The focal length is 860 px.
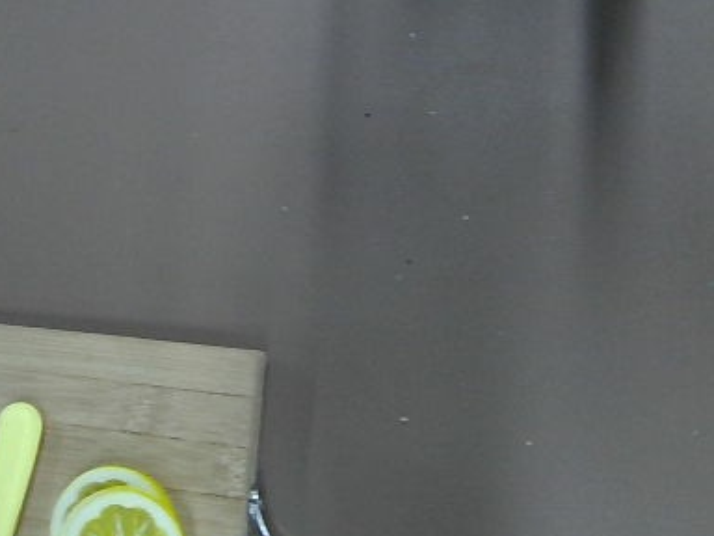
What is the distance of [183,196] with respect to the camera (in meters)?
0.409

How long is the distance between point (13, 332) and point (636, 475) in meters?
0.288

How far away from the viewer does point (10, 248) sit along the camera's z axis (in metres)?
0.420

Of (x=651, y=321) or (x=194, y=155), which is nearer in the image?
(x=651, y=321)

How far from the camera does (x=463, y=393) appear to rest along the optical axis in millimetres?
381

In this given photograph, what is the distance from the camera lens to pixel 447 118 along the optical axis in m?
0.393

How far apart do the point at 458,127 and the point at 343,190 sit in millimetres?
60

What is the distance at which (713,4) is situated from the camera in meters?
0.380

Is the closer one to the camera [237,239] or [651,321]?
[651,321]

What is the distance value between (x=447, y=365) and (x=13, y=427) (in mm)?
199

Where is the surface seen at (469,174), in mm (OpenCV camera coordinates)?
(51, -43, 389)

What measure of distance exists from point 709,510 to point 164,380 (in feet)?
0.782

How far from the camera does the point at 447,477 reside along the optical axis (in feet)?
1.243

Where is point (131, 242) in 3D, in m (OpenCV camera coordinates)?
(-0.109, -0.012, 0.411)

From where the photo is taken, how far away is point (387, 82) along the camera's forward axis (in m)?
0.399

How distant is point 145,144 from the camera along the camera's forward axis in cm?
41.4

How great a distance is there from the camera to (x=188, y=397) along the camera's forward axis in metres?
0.385

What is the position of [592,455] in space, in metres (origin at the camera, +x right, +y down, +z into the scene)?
(0.100, 0.079, 0.371)

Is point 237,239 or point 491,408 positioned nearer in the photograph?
point 491,408

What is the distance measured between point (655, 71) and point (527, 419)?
6.43 inches

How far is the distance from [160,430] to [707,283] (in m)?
0.246
